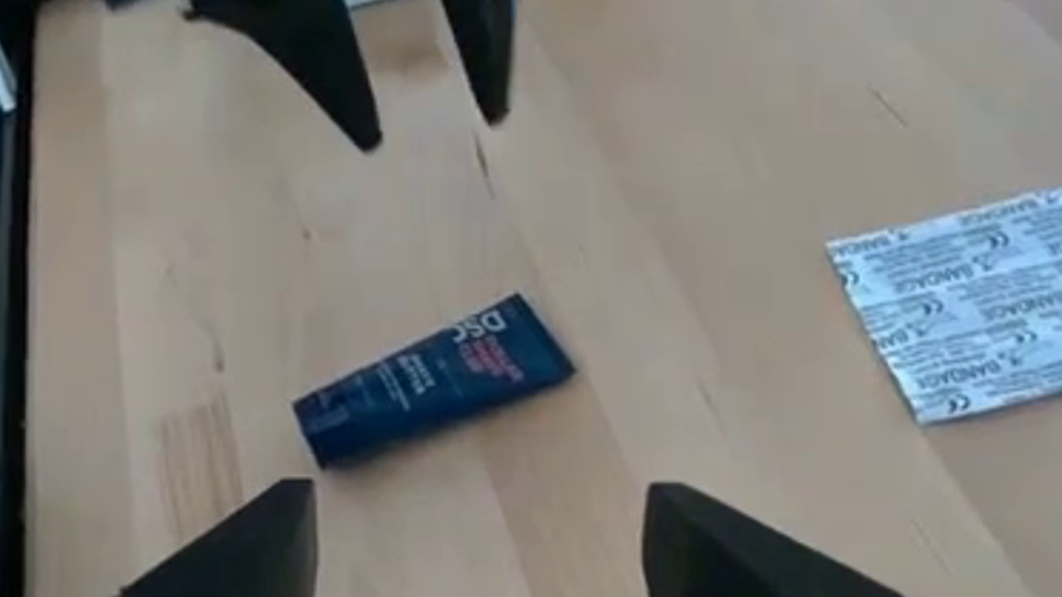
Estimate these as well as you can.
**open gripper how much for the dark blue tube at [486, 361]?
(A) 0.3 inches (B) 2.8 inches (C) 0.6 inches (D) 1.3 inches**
(D)

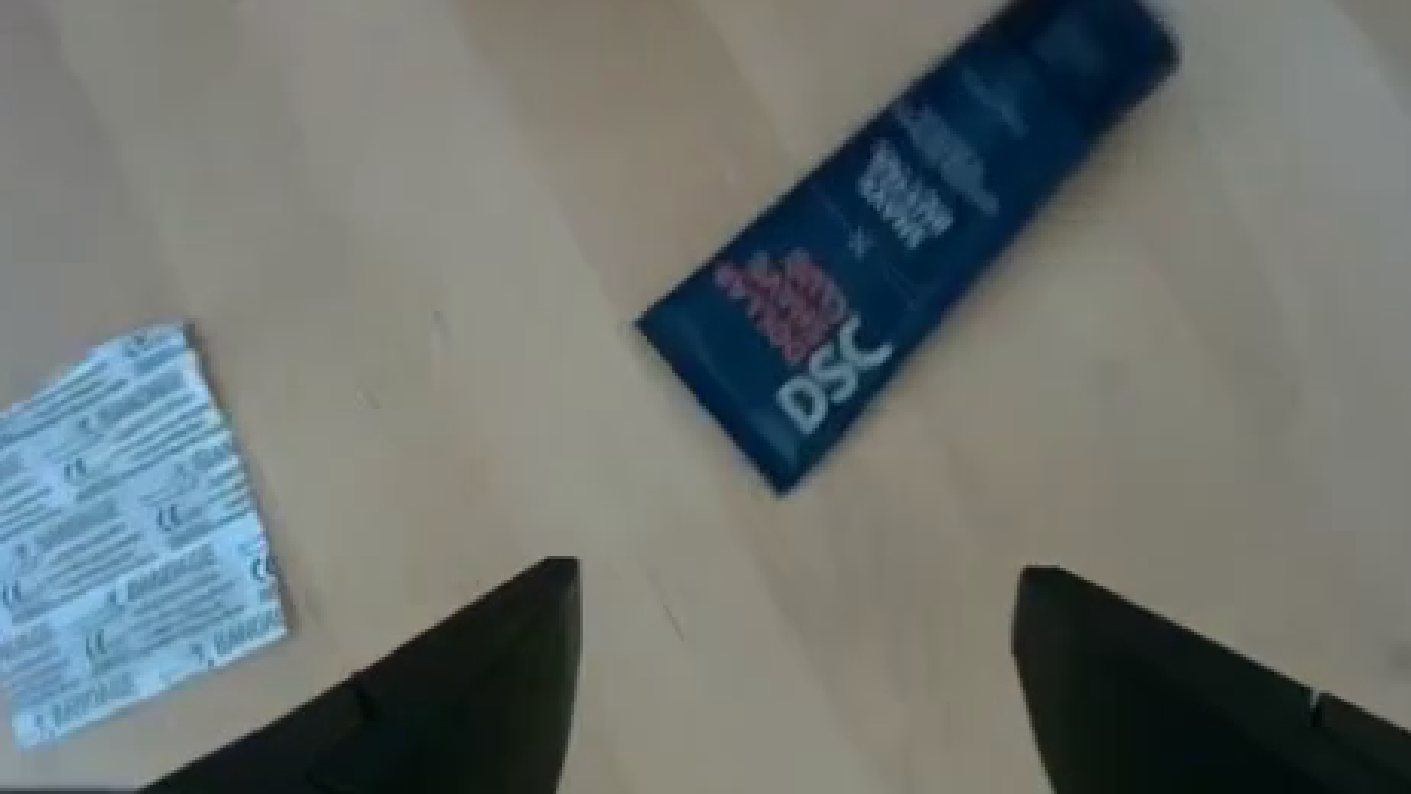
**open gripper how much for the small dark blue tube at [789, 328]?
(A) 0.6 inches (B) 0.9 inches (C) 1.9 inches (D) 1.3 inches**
(D)

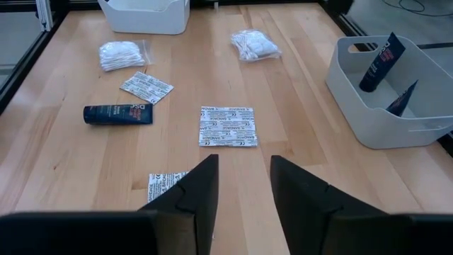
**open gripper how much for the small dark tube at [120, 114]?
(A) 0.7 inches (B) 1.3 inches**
(B)

